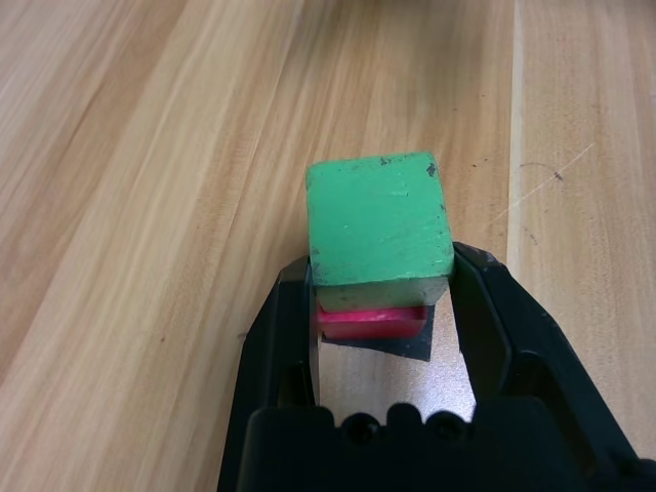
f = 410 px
Question: Width of the green block at (381, 246) greater than 2cm? (Y/N)
Answer: Y

Question: From the camera's point of view, which is nearer: the red block at (397, 322) or the green block at (381, 246)?
Answer: green block

